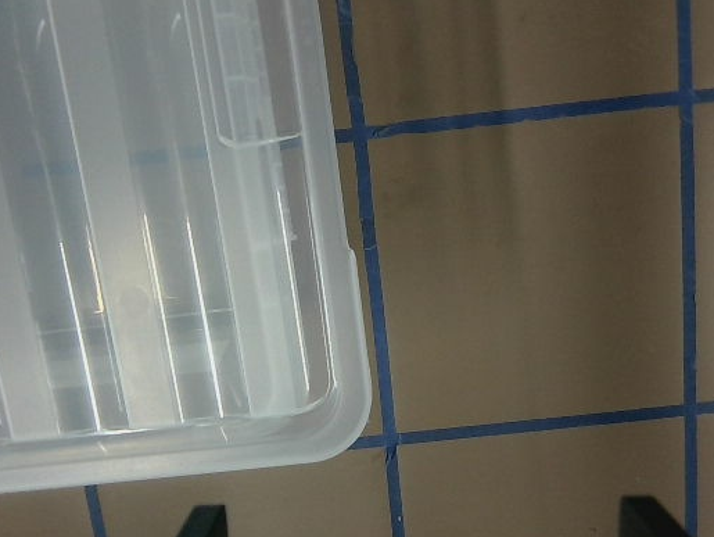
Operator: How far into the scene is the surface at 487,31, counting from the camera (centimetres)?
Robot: 46 cm
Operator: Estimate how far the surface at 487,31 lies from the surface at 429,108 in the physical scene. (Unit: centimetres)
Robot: 7 cm
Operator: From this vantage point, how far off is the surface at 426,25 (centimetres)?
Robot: 46 cm
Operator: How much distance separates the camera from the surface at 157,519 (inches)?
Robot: 21 in
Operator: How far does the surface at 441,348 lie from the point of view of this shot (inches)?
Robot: 20 in
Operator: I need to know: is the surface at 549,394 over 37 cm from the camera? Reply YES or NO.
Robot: YES
